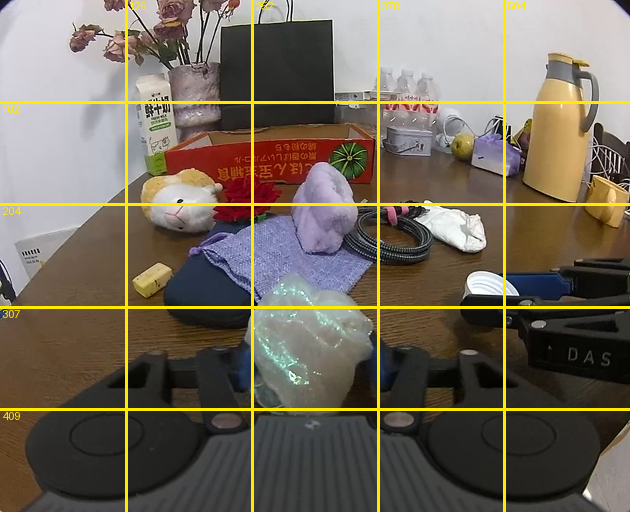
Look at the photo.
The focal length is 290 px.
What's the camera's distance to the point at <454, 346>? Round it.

17cm

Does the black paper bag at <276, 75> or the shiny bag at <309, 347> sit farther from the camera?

The black paper bag

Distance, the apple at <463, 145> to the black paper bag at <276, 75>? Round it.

47cm

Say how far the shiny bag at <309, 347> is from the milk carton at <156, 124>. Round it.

62cm

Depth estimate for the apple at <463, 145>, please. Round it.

61cm

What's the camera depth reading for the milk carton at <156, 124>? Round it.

51cm

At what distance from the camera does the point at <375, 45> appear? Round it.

61cm

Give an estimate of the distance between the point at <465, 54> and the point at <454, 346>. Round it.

89cm

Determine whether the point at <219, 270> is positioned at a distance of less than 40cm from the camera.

Yes

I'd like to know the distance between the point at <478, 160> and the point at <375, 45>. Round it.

40cm

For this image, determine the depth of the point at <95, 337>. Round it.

17cm

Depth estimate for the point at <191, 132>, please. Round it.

58cm

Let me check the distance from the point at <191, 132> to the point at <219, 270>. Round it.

54cm

